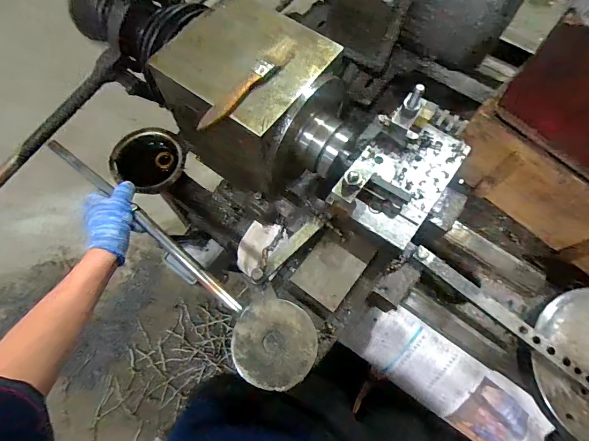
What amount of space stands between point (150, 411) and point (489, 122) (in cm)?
126.8

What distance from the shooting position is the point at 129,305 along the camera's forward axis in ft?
4.126

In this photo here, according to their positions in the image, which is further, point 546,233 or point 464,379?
point 546,233

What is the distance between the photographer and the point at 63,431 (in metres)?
1.098

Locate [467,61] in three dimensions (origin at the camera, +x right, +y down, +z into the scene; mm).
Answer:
(273, -252, 570)

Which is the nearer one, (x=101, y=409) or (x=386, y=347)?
(x=386, y=347)

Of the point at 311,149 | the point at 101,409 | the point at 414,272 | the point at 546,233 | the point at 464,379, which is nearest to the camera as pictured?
the point at 311,149

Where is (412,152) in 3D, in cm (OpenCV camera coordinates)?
(15.7, -9.0, 47.5)

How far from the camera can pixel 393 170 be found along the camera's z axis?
0.467 m

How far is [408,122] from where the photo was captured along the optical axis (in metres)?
0.453

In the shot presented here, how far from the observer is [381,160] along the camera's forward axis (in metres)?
0.472

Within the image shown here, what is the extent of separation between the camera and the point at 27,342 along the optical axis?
0.384 m

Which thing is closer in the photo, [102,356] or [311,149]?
[311,149]

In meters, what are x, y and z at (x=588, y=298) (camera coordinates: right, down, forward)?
(0.369, 0.098, 0.456)

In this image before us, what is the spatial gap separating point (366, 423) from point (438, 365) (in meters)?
0.148

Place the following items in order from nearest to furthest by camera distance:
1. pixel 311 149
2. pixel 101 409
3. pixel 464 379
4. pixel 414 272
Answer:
pixel 311 149, pixel 414 272, pixel 464 379, pixel 101 409

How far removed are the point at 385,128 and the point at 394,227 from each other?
5.35 inches

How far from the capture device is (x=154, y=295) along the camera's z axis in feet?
4.240

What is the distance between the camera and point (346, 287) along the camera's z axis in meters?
0.444

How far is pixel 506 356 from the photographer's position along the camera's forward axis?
1.528ft

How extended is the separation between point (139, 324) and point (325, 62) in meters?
1.181

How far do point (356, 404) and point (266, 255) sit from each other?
31.1 cm

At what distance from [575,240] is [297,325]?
47.8cm
